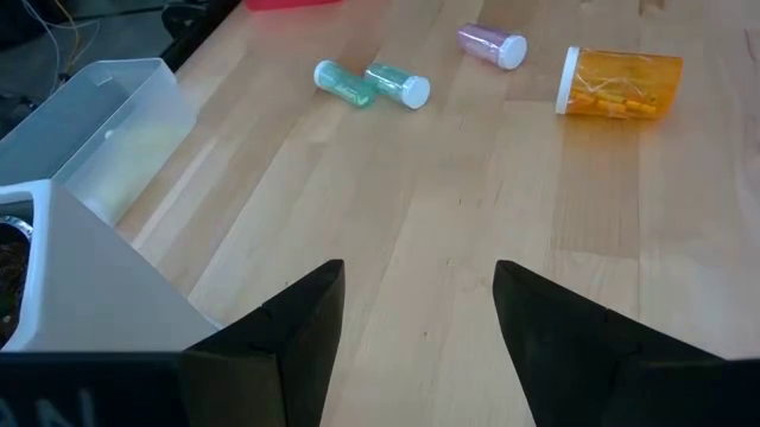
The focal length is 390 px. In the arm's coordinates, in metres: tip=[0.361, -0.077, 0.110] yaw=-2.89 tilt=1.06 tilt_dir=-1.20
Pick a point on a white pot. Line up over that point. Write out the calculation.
White pot: at (101, 304)
Going straight down, the gripper lands at: (451, 398)
Error right in the image ≈ -0.119 m
Error up in the image ≈ 0.011 m
Image right, in the arm's axes = (cos(yaw), sin(yaw)) = (cos(-2.89), sin(-2.89)) = (-0.969, -0.249)
Image up, in the arm's axes = (-sin(yaw), cos(yaw)) = (0.249, -0.969)
Move = error right × image right + error up × image up = -0.119 × (-0.969, -0.249) + 0.011 × (0.249, -0.969) = (0.118, 0.019) m
Goal = tip + move = (0.361, -0.077) + (0.118, 0.019) = (0.479, -0.058) m
Length of the move = √(0.118² + 0.019²) = 0.120 m
Already lined up (within 0.02 m)? 0.120 ≥ 0.02, so no
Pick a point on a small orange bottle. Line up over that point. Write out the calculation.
Small orange bottle: at (619, 84)
Going straight down, the gripper lands at: (451, 398)
Error right in the image ≈ 0.137 m
Error up in the image ≈ 0.178 m
Image right, in the arm's axes = (cos(yaw), sin(yaw)) = (cos(-2.89), sin(-2.89)) = (-0.969, -0.249)
Image up, in the arm's axes = (-sin(yaw), cos(yaw)) = (0.249, -0.969)
Move = error right × image right + error up × image up = 0.137 × (-0.969, -0.249) + 0.178 × (0.249, -0.969) = (-0.088, -0.207) m
Goal = tip + move = (0.361, -0.077) + (-0.088, -0.207) = (0.273, -0.284) m
Length of the move = √((-0.088)² + (-0.207)²) = 0.225 m
Already lined up (within 0.02 m)? 0.225 ≥ 0.02, so no
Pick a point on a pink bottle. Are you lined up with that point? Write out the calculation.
Pink bottle: at (500, 46)
Going straight down, the gripper lands at: (451, 398)
Error right in the image ≈ 0.076 m
Error up in the image ≈ 0.269 m
Image right, in the arm's axes = (cos(yaw), sin(yaw)) = (cos(-2.89), sin(-2.89)) = (-0.969, -0.249)
Image up, in the arm's axes = (-sin(yaw), cos(yaw)) = (0.249, -0.969)
Move = error right × image right + error up × image up = 0.076 × (-0.969, -0.249) + 0.269 × (0.249, -0.969) = (-0.007, -0.280) m
Goal = tip + move = (0.361, -0.077) + (-0.007, -0.280) = (0.354, -0.357) m
Length of the move = √((-0.007)² + (-0.280)²) = 0.280 m
Lined up (within 0.02 m)? 0.280 ≥ 0.02, so no
